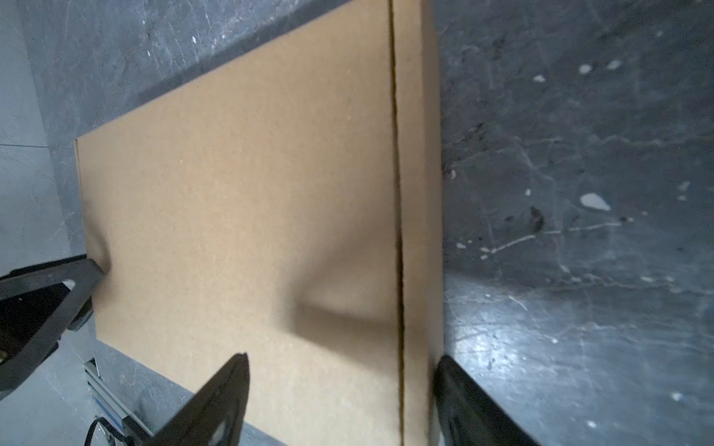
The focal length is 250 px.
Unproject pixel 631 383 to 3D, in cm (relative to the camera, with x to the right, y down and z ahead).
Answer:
(11.6, 6.0, 10.0)

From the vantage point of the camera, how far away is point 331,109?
0.299 ft

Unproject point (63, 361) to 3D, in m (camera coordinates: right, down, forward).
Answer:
(-0.597, 0.277, 0.537)

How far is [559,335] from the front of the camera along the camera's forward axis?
110 millimetres

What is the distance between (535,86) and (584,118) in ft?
0.07

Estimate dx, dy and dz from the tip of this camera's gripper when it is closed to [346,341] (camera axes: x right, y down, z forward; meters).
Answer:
(0.003, -0.008, 0.002)

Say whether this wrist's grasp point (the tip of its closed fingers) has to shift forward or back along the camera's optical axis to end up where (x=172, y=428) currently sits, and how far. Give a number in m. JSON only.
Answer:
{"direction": "back", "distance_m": 0.033}

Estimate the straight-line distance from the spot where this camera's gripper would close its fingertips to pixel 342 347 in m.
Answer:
0.006

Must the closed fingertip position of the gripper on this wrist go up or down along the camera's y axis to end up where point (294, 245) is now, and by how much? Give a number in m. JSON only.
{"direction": "up", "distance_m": 0.042}

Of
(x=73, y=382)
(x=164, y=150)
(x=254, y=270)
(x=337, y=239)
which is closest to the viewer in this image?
(x=337, y=239)

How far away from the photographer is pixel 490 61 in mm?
107

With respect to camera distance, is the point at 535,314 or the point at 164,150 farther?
the point at 164,150

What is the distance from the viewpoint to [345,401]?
100mm

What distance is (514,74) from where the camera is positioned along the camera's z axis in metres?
0.10

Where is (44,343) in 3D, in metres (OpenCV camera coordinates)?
(-0.202, 0.077, 0.170)

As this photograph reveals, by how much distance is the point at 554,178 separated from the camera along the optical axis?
102 mm

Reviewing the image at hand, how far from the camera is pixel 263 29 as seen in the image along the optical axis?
0.16m

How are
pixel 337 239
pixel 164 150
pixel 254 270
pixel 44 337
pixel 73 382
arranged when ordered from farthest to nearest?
pixel 73 382, pixel 44 337, pixel 164 150, pixel 254 270, pixel 337 239

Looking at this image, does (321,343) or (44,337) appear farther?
(44,337)

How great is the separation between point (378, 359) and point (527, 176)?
0.09m

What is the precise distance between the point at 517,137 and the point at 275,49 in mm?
106

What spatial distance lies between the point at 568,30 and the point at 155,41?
297mm

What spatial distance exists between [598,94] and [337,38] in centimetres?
9.8

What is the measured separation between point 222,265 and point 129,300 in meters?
0.12

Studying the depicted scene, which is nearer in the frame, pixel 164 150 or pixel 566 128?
pixel 566 128

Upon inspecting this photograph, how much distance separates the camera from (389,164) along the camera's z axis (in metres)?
0.08

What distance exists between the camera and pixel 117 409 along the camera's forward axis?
0.48m
